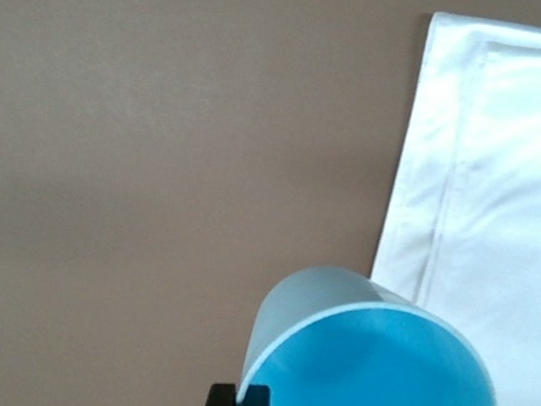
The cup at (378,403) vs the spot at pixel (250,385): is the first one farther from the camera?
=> yes
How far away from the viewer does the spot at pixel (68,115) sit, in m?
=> 0.439 meters
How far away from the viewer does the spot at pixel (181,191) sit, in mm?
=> 445 millimeters
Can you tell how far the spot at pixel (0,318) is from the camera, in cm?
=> 46.4 centimeters
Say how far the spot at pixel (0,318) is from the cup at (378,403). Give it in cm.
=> 37.8 centimeters
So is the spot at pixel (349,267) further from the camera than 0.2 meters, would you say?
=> yes
